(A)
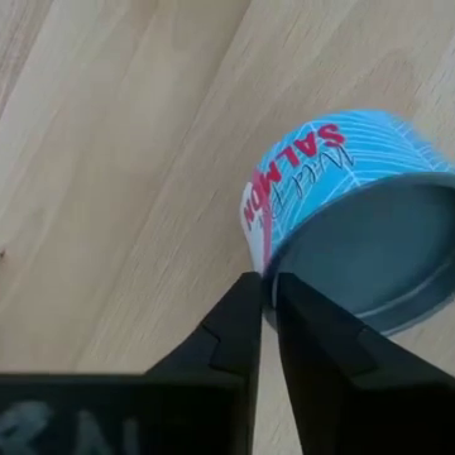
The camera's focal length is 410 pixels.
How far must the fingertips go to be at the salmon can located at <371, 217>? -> 36 millimeters.
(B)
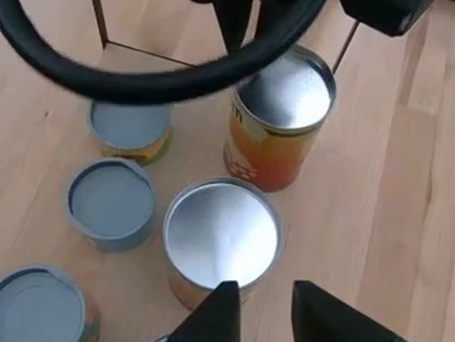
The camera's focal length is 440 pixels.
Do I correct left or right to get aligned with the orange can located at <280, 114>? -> Right.
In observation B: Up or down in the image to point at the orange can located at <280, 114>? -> Up.
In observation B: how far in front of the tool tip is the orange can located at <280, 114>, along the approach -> 195 millimeters.
